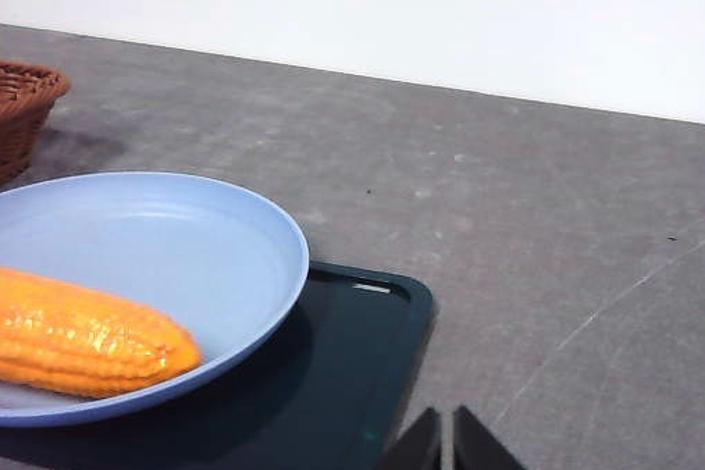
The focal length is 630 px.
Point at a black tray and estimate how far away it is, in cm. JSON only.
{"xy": [276, 440], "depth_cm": 26.2}
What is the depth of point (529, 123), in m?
0.64
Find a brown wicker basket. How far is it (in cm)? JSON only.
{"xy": [22, 89], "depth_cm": 44.0}
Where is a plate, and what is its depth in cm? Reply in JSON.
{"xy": [202, 249], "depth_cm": 36.7}
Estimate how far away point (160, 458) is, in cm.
24.8
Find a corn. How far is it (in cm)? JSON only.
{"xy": [66, 338], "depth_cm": 24.8}
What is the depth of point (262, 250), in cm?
36.0
